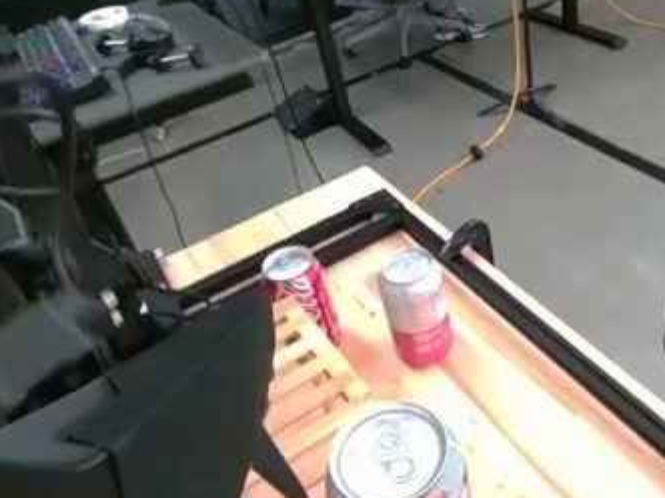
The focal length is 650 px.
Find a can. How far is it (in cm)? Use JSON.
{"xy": [397, 461], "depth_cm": 28.4}
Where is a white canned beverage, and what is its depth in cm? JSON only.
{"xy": [415, 301], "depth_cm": 64.0}
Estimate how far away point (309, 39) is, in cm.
375.8
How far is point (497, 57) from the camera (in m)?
3.37
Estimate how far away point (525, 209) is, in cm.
229.9
